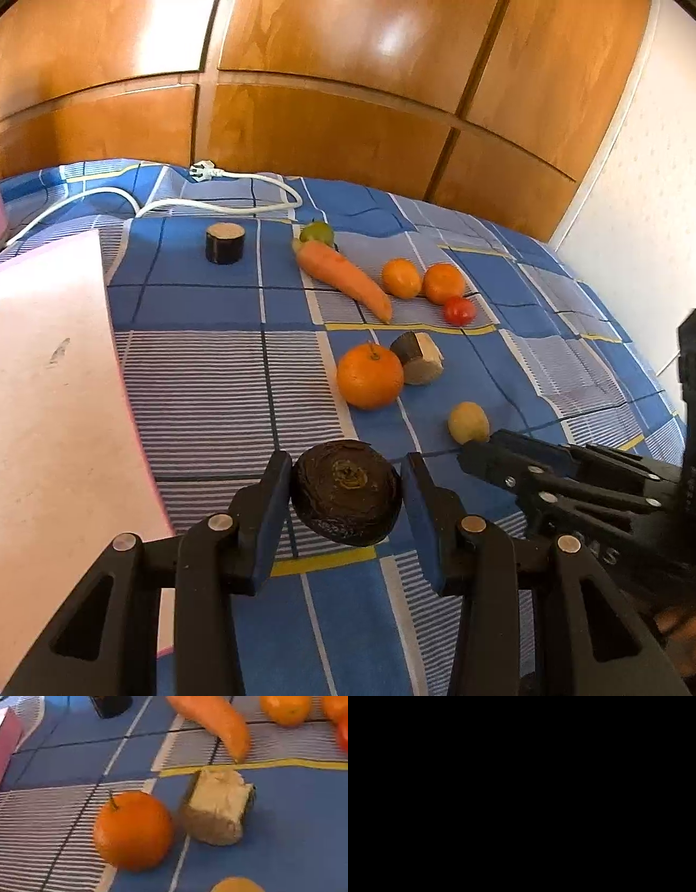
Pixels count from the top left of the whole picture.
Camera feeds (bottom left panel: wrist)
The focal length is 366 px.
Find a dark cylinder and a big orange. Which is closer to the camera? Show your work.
Dark cylinder: pixel (109, 697), depth ≈ 27.5 cm
Big orange: pixel (134, 837), depth ≈ 15.8 cm
Compare the depths: 15.8 < 27.5
Closer to the camera: big orange
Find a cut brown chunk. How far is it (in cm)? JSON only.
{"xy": [217, 807], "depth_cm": 15.6}
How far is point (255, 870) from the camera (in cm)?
16.0
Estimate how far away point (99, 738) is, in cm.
27.2
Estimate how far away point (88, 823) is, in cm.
20.9
